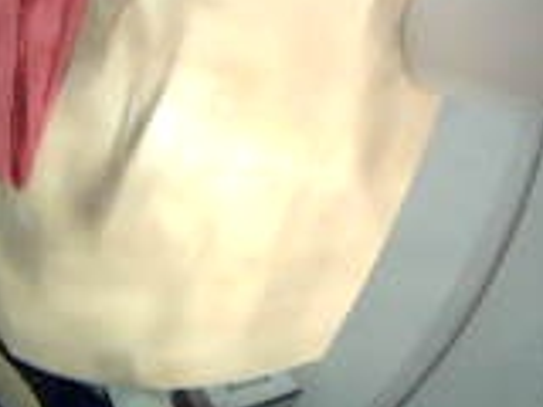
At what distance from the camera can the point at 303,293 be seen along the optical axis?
1.224 ft

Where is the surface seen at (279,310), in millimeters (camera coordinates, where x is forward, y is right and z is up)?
(366, 6, -148)

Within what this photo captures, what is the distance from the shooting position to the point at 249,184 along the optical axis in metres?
0.247

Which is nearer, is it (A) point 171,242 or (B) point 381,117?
(A) point 171,242

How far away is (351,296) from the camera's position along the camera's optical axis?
45.4 centimetres

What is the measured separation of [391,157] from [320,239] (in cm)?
14.9

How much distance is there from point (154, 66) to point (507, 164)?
2.770ft

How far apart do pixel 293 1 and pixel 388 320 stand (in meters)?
0.996

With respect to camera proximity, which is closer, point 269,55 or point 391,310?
point 269,55

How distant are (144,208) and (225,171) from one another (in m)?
0.075

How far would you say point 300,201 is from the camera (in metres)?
0.287

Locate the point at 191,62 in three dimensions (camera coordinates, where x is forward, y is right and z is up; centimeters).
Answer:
(17.0, -6.4, 9.6)

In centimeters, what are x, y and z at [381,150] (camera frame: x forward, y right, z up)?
(31.3, 14.4, 6.3)

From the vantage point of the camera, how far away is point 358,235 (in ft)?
1.226

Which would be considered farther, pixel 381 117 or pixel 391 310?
pixel 391 310

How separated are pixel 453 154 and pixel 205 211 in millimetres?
771

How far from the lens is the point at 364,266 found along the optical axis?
0.426 m

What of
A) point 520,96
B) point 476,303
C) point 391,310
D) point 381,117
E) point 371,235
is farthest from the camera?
point 391,310

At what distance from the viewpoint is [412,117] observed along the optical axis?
31.5cm

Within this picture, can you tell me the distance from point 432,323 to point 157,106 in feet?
3.073

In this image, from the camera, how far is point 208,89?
0.186 metres

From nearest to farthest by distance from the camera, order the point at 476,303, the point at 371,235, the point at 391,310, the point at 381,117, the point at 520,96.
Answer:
the point at 520,96 < the point at 381,117 < the point at 371,235 < the point at 476,303 < the point at 391,310

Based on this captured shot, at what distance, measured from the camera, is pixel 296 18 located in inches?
7.06
